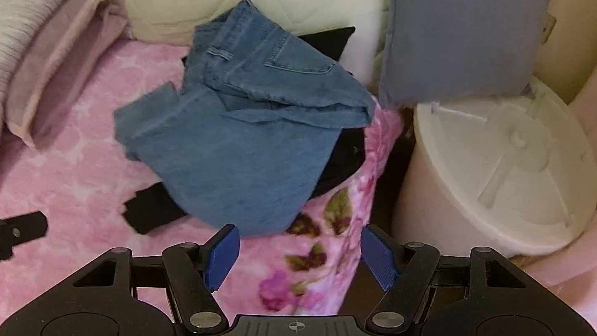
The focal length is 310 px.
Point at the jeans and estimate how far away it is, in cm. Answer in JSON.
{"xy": [235, 159], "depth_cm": 46.8}
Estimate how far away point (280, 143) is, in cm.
46.3
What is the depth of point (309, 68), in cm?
49.3
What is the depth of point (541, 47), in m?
0.55
